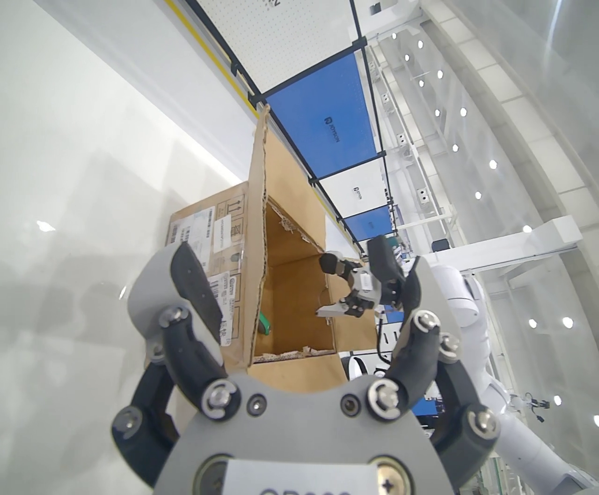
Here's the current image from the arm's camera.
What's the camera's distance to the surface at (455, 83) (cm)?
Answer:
516.0cm
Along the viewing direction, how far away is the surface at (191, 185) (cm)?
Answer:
42.1cm
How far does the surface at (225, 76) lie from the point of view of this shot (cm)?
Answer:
185.4cm
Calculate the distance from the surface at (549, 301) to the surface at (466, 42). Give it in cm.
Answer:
603.0cm
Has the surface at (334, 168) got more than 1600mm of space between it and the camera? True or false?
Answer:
True
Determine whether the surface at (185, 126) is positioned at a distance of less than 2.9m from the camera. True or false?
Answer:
True
